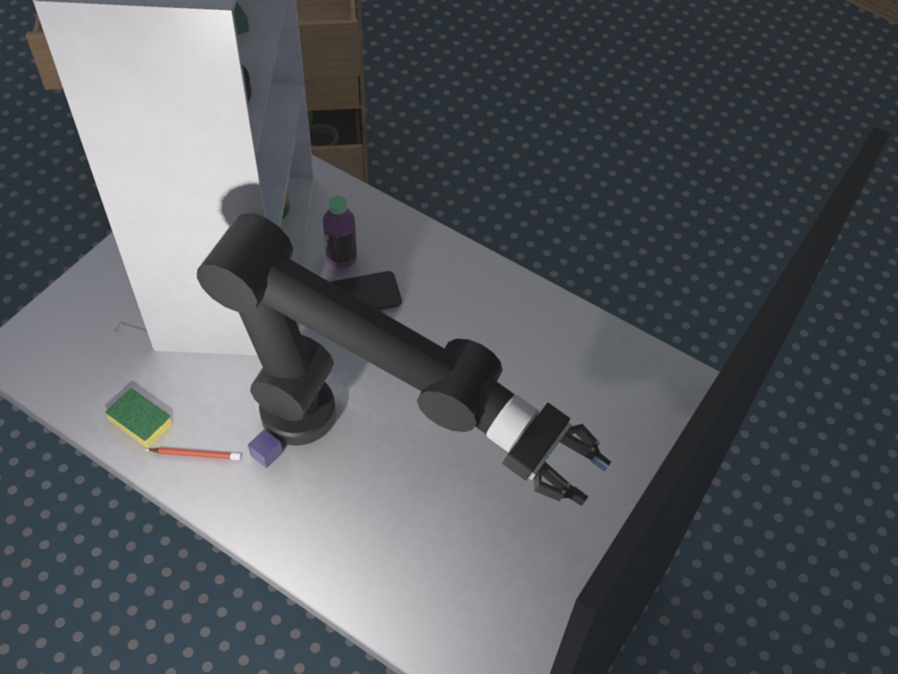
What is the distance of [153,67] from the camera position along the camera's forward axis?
1.23m

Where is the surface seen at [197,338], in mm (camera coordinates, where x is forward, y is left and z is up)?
(1678, 405, -3)

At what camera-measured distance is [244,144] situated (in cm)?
132.2

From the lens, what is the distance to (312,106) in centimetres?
267.7

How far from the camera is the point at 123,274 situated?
5.900 feet

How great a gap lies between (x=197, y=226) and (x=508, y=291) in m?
0.58

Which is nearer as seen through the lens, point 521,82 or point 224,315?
point 224,315

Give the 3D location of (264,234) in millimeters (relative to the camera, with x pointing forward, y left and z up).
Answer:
(1350, 238, 133)

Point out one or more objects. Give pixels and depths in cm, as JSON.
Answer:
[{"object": "bottle", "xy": [340, 234], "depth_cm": 174.9}, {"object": "sponge", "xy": [139, 417], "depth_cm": 160.5}]

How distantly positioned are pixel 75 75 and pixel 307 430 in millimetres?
617

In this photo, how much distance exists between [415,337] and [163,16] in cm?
51.7

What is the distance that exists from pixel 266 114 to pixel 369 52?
66.95 inches

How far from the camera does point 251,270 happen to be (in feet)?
4.34

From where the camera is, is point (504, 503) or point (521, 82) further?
point (521, 82)

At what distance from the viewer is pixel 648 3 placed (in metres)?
3.51

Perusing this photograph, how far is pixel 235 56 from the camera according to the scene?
1.21 metres

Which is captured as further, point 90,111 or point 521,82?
point 521,82

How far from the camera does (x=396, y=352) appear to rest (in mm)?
1402
